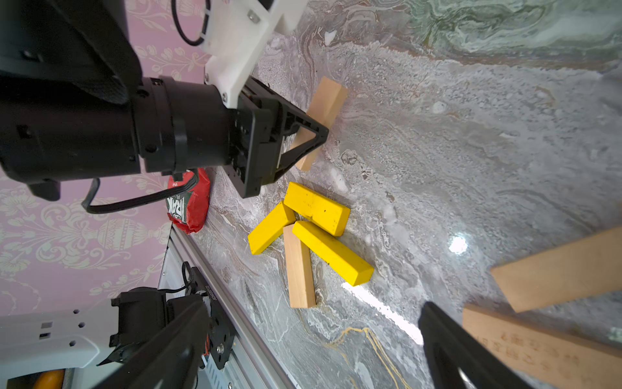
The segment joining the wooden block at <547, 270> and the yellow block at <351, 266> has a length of 12.3 cm.
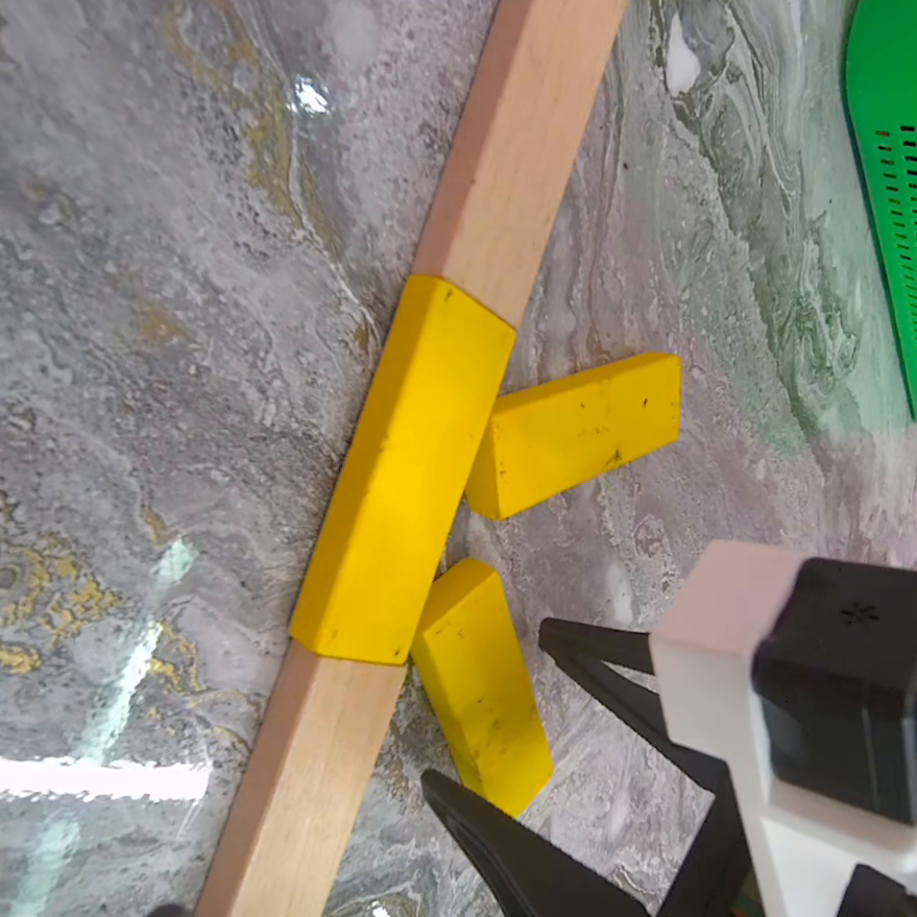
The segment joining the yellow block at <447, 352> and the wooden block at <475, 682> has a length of 9.4 cm.
